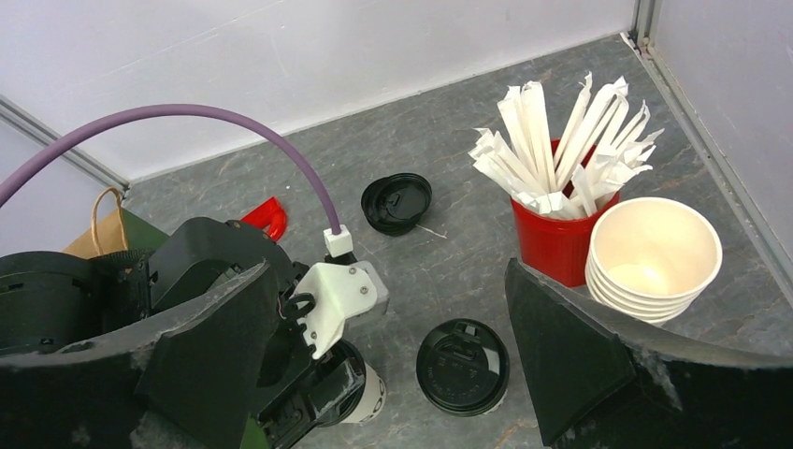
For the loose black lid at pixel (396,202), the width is 4 inches.
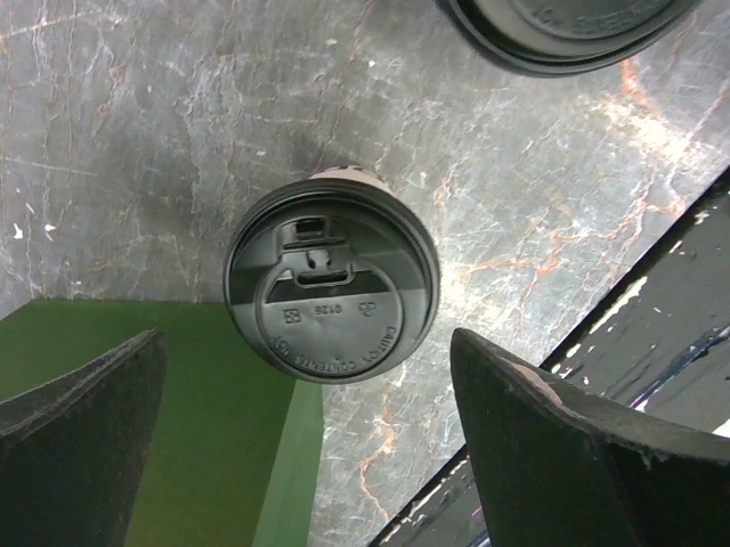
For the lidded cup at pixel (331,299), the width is 3 inches.
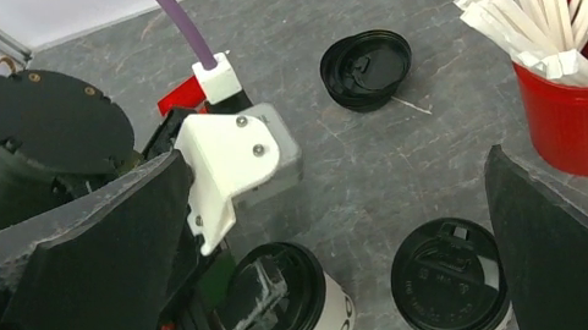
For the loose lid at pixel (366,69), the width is 4 inches.
